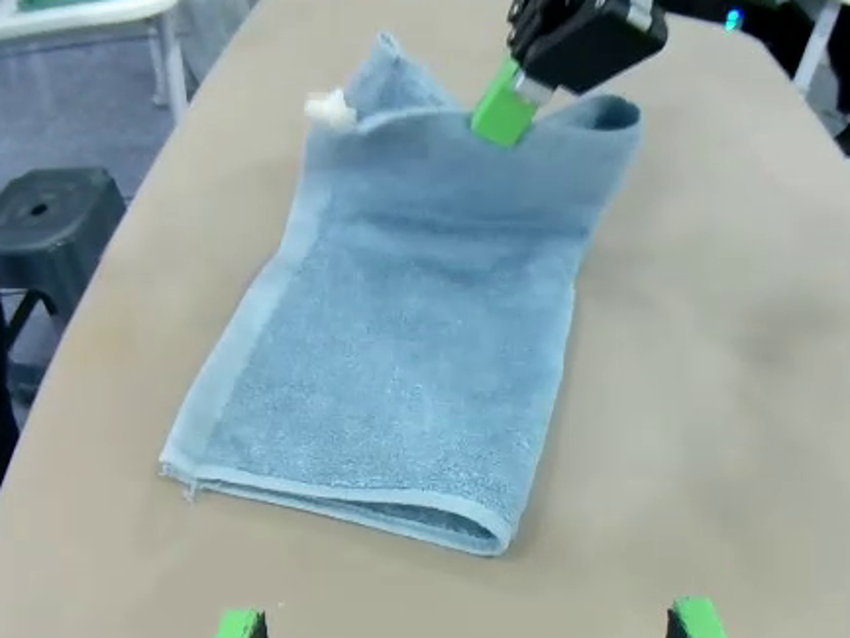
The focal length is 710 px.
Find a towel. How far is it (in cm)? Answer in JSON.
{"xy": [411, 336], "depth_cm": 38.0}
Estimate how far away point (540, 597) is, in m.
0.302
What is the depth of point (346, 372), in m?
0.363
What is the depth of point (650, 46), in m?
0.220
